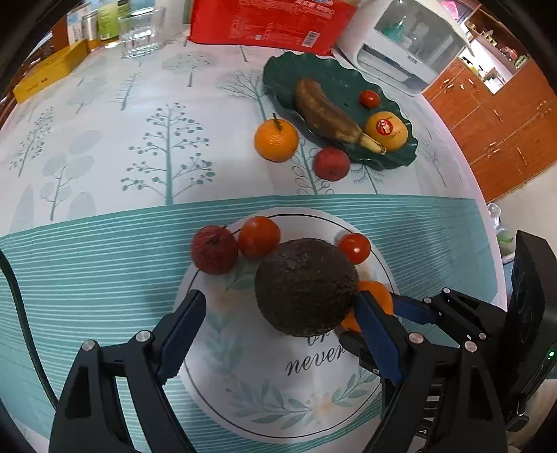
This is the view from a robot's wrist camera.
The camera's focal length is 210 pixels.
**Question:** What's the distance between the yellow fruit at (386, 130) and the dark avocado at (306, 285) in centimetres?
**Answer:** 20.6

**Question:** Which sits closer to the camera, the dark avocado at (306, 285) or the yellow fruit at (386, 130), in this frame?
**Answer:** dark avocado

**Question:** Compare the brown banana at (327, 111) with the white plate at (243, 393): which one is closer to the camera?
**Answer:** white plate

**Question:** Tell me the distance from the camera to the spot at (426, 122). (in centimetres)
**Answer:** 37.2

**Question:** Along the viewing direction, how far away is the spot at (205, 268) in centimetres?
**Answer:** 13.0

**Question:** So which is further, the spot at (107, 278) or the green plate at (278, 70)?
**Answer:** green plate at (278, 70)

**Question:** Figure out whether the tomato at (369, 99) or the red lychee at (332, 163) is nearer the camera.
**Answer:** red lychee

